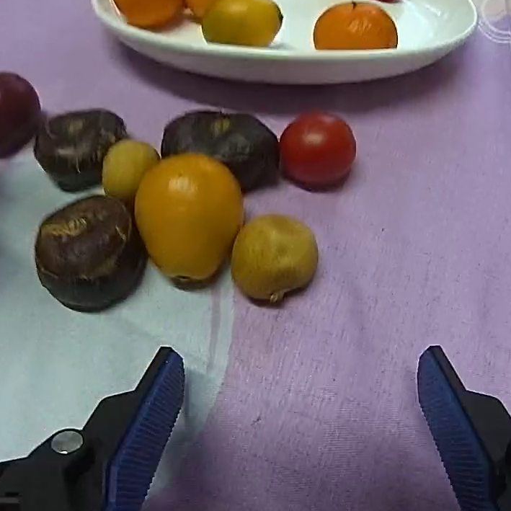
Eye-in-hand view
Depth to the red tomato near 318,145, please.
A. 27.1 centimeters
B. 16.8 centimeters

B. 16.8 centimeters

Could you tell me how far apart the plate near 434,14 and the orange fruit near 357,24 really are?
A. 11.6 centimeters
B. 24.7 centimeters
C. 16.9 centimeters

A. 11.6 centimeters

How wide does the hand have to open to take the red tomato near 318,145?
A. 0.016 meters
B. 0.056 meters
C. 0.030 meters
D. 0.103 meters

C. 0.030 meters

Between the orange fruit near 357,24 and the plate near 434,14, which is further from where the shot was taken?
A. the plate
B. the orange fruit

A. the plate

